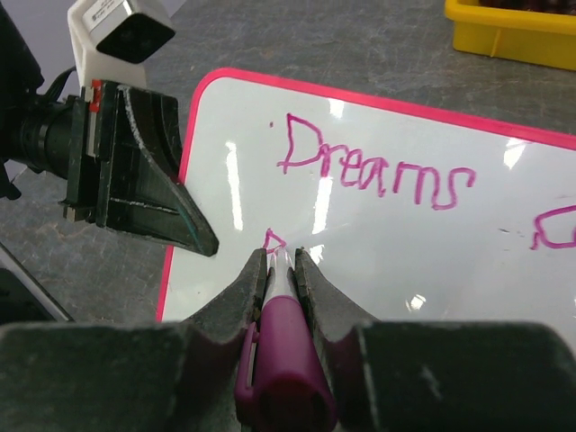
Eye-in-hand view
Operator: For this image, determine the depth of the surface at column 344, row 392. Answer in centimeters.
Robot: About 5.2 cm.
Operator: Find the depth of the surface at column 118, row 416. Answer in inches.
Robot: It's roughly 1.2 in from the lens.
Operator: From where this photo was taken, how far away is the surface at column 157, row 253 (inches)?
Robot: Estimated at 16.1 in.
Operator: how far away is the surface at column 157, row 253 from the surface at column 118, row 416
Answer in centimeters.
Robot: 40.4 cm
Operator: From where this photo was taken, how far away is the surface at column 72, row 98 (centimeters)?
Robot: About 25.8 cm from the camera.
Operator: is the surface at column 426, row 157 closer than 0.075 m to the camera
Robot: No.
